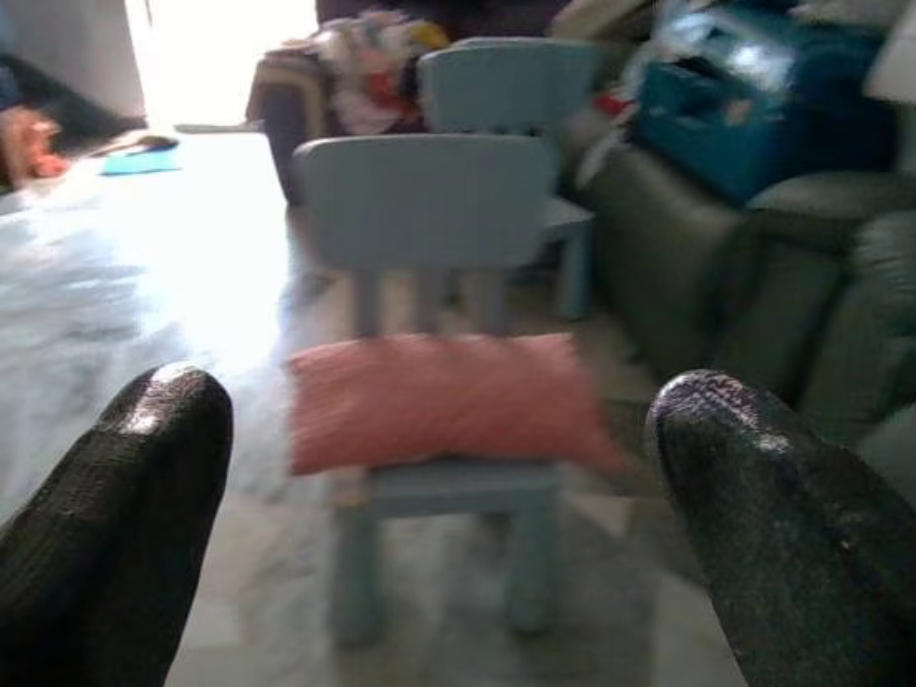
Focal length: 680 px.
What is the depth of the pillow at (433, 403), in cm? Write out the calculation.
Actual span ≈ 41.6 cm
Opposite edges: (294, 405), (597, 402)
Span in pixels = √((597 - 294)² + (405 - 402)²) = 303 px
Distance = focal length · actual span / span in pixels = 680 · 41.6 / 303 = 93.4 cm
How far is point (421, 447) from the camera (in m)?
0.878
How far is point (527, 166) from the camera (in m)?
0.976
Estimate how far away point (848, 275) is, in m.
0.946
